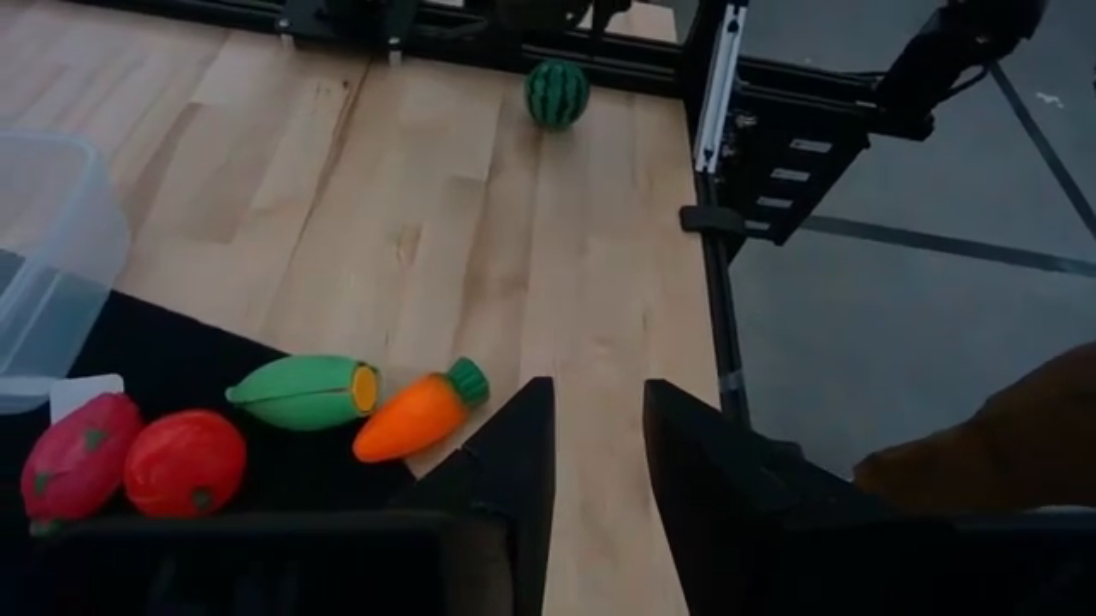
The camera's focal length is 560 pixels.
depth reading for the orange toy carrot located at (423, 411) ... 0.342 metres.
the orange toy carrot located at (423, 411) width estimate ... 0.037 metres.
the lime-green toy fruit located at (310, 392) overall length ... 0.092 metres.
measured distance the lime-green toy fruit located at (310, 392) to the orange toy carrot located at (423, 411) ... 0.066 metres.
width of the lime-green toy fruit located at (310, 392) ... 0.044 metres.
